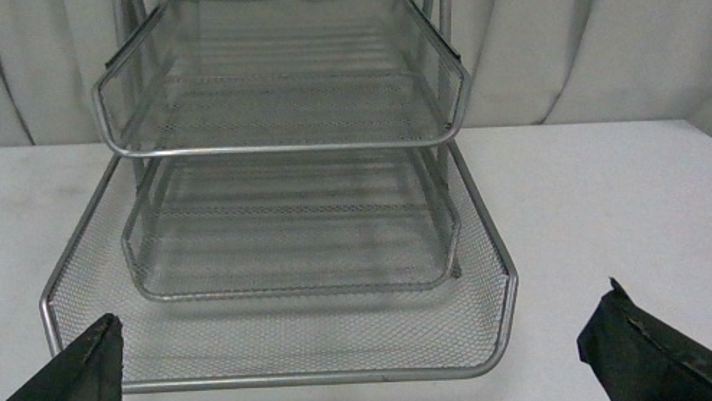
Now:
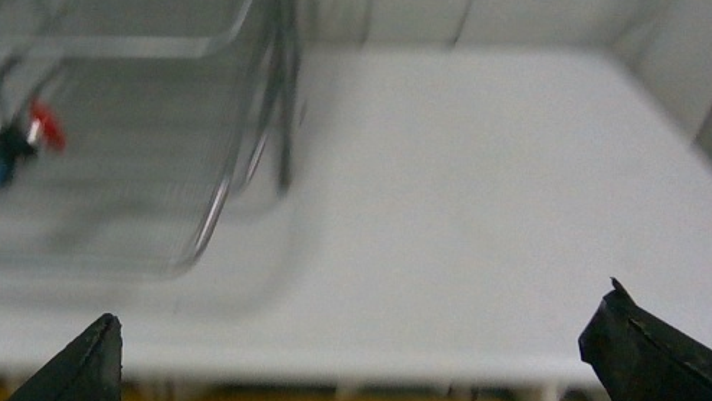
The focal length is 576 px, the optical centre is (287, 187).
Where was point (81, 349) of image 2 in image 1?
on the gripper
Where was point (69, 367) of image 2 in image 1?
on the gripper
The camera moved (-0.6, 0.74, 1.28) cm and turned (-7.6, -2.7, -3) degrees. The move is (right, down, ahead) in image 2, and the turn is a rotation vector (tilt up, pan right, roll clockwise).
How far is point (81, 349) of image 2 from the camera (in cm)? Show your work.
Same point in image 1: it moves with the camera, so can't triangulate
Estimated depth ≈ 8.7 cm
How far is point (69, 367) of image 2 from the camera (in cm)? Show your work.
Same point in image 1: it moves with the camera, so can't triangulate
Estimated depth ≈ 8.3 cm
